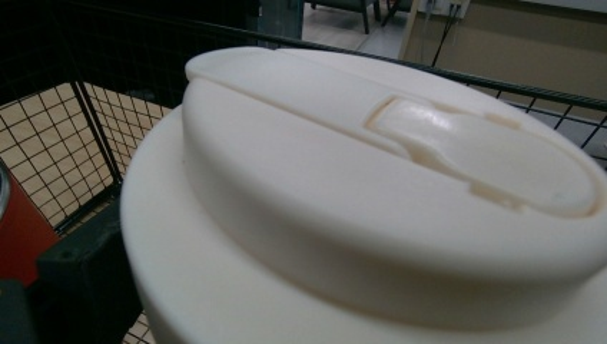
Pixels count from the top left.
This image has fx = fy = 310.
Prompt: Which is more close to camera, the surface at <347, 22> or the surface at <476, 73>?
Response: surface at <476, 73>

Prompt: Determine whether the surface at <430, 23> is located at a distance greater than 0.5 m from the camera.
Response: yes

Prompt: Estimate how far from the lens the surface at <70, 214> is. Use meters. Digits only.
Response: 0.26

